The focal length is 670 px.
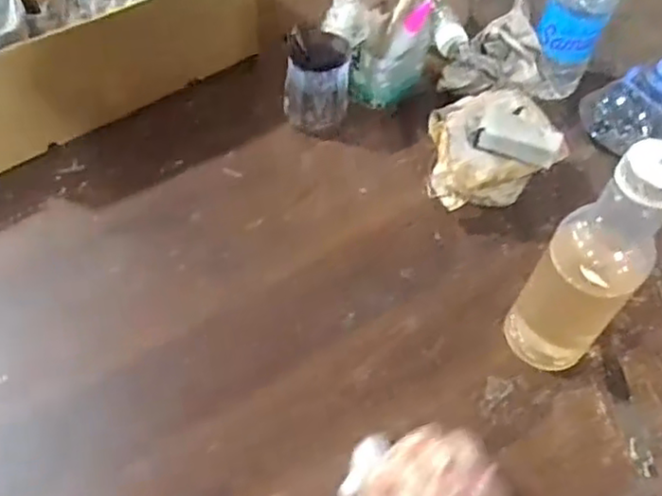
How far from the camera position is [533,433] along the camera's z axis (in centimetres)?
50.4

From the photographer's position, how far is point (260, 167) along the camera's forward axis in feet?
2.081

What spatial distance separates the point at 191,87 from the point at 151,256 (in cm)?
20.2

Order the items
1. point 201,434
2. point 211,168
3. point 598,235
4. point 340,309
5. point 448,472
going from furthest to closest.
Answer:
1. point 211,168
2. point 340,309
3. point 201,434
4. point 598,235
5. point 448,472

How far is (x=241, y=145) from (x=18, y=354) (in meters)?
0.279

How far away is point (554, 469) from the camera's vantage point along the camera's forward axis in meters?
0.488

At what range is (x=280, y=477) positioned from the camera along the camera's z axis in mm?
475

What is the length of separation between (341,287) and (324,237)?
5.4 centimetres

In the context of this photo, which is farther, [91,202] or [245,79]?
[245,79]

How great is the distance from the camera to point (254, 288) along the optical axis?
562 mm

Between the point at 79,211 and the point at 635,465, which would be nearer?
the point at 635,465

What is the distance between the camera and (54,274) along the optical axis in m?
0.547

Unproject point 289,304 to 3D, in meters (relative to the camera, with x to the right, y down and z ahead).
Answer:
(-0.035, 0.047, 0.553)

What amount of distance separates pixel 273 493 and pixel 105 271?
0.757ft

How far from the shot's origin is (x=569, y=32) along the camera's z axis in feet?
2.184

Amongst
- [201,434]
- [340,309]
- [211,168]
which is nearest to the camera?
[201,434]

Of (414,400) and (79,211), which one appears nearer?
(414,400)

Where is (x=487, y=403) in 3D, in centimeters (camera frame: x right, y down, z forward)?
(11.9, 11.9, 51.5)

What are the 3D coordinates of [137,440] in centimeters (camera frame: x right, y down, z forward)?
(-14.1, 14.0, 48.3)

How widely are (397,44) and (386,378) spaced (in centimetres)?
31.2

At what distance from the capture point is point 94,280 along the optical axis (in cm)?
54.9

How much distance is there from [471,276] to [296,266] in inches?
5.96

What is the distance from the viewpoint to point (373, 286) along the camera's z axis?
566 millimetres
